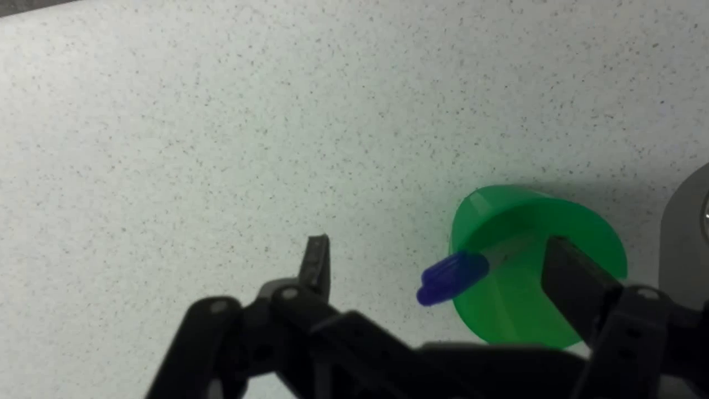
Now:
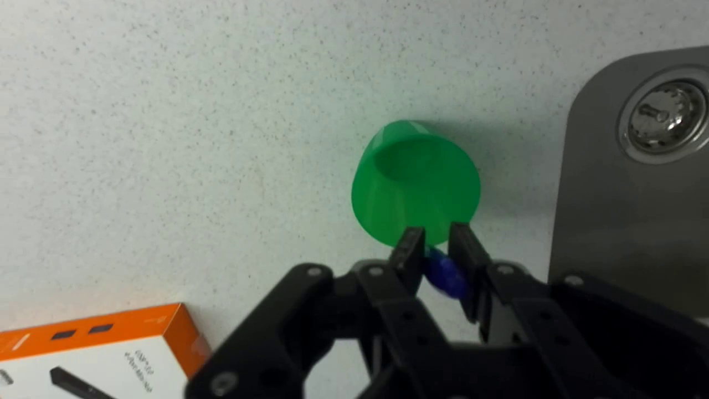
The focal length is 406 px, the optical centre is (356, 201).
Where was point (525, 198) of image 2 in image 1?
hidden
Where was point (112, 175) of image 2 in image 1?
[137, 297]
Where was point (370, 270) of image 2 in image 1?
on the gripper
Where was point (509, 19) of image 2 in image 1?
[579, 120]
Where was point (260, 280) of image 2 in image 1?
out of view
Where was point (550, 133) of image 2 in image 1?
[641, 243]
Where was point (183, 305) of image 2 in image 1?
out of view
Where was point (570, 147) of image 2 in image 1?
[667, 260]
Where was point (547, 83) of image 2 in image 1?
[632, 187]
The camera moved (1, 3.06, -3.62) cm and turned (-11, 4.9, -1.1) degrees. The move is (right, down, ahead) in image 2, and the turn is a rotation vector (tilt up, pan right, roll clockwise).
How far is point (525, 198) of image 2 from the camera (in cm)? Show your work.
Same point in image 1: hidden, so can't triangulate
Depth ~ 33.3 cm
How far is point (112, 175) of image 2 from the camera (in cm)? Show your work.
Same point in image 1: (137, 297)
Lens distortion: small
Without the rotation = (137, 297) rotated by (11, -4.9, 1.1) degrees = (95, 215)
Disparity in y = 215 - 175 = 40 px
Pixels from centre = 215 - 201 = 14 px
Depth = (focal length * move down - pixels from centre * move ahead) / disparity = (406 * 3.06 - 14 * (-3.62)) / 40 = (1242.36 - (-50.68)) / 40 = 1293.04 / 40 = 32.3 cm
